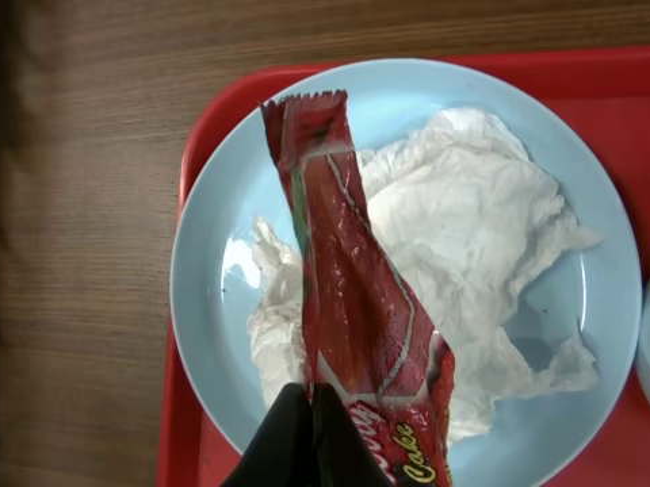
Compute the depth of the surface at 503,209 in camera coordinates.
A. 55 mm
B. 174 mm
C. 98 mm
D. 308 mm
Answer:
B.
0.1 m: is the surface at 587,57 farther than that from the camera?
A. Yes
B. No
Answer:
A.
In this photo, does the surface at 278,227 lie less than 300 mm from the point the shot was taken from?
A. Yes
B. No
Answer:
A.
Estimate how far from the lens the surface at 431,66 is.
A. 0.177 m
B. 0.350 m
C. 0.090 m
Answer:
A.
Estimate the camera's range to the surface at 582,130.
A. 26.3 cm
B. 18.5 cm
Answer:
B.
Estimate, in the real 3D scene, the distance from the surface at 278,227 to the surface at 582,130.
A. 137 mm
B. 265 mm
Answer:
A.
